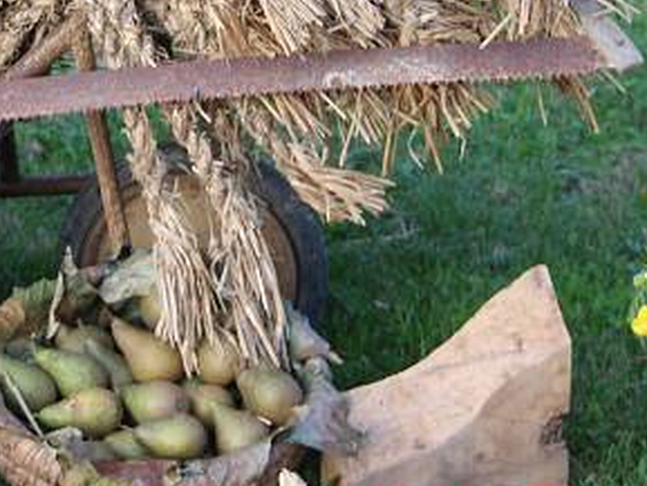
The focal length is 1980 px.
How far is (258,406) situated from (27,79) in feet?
2.37

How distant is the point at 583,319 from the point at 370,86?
1213mm

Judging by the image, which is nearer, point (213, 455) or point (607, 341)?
point (213, 455)

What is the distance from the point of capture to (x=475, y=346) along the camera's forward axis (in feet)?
12.3

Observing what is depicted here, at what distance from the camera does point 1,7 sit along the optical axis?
12.2 feet

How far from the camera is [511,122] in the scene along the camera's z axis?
18.2ft

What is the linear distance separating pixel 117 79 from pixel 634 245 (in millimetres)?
1792

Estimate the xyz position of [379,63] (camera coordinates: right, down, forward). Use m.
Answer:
(0.10, -0.30, 3.37)

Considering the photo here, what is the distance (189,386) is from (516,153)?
6.42 feet

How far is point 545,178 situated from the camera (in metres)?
5.21

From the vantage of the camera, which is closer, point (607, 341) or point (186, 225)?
point (186, 225)

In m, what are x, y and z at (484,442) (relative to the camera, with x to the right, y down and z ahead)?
(0.29, 0.36, 3.69)

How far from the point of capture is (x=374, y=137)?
11.8ft

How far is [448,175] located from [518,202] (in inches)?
9.0

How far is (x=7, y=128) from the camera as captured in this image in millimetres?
4342

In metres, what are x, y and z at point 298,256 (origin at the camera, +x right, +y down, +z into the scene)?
(-0.05, 0.03, 4.18)

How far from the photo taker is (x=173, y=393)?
3.56 metres

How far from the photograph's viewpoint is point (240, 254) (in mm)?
3612

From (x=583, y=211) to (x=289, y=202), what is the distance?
1119 millimetres

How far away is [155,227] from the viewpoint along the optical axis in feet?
11.8
